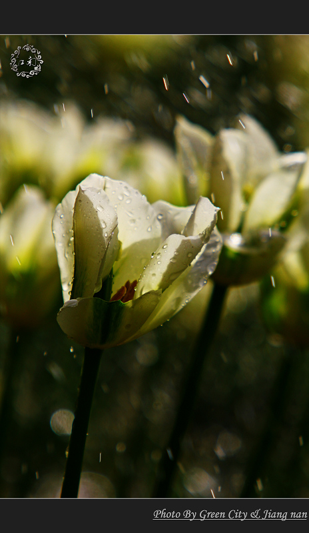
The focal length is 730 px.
(1) Which one is deeper in the image, the tulip petal at <130, 227> or the dark stem in background at <190, 391>?
Solution: The dark stem in background
(2) Point <239, 224> or the sunlit petal at <92, 240>: which one is nearer the camera?
Solution: The sunlit petal at <92, 240>
(3) Report the depth value at the white tulip flower at <128, 260>.
Solution: ~0.292 m
(4) At what distance from the camera does point <32, 205> appear?
Solution: ~0.375 m
(5) Please tell me the depth of point <164, 276> as seen from the camera.
Solution: ~0.271 m
(6) Depth estimate for point <141, 324>, please.
Solution: ~0.280 m
